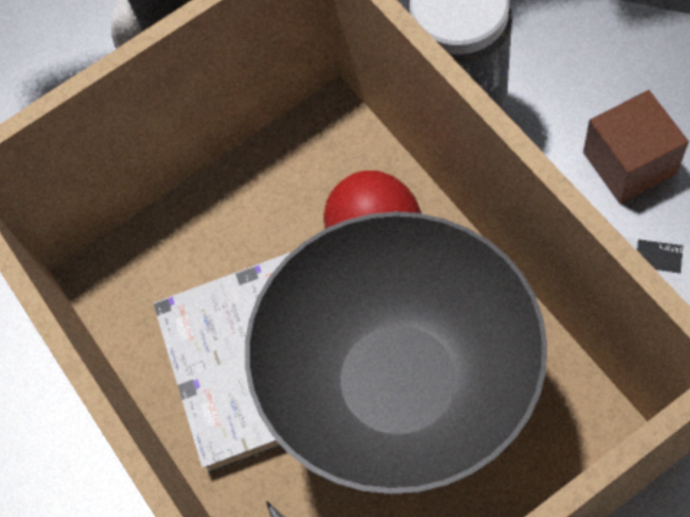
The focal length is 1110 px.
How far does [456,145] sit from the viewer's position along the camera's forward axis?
73.9cm

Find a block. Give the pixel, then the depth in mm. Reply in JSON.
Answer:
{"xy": [634, 146], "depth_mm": 782}

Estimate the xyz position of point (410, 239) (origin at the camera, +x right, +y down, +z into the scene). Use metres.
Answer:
(0.042, -0.012, 0.705)

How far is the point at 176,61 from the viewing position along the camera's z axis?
741 millimetres

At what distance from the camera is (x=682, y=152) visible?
79.0 centimetres

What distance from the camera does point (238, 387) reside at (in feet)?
2.522

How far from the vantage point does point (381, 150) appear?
2.803 ft

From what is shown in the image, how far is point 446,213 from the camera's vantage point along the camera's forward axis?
0.828 m

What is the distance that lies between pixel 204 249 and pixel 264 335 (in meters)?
0.174

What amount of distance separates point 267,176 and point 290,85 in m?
0.073

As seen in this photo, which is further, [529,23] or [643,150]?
[529,23]

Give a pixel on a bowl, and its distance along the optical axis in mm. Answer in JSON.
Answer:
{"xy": [396, 353], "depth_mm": 713}

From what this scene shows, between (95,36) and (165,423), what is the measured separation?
0.347 meters

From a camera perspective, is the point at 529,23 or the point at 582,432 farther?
the point at 529,23

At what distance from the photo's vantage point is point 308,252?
2.276 ft

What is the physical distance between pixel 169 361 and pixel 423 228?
0.226 meters

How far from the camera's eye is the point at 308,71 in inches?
33.50

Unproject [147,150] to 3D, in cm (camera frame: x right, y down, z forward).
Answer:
(-14.3, -7.8, 80.0)
